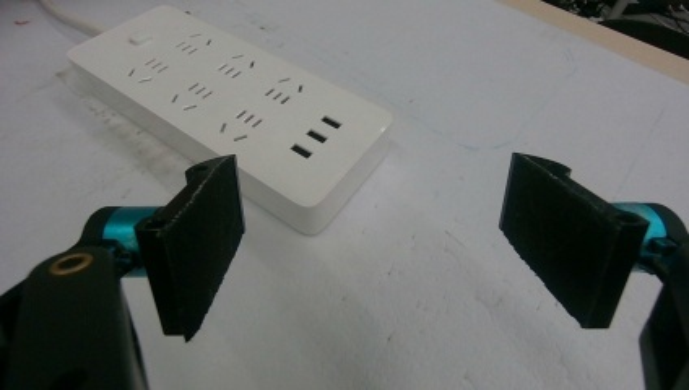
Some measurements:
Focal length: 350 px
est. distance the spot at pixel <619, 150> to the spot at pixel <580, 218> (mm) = 211
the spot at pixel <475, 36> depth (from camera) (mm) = 314
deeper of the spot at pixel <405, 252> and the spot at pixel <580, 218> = spot at pixel <405, 252>
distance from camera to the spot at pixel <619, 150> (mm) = 239
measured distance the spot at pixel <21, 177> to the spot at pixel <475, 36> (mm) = 354
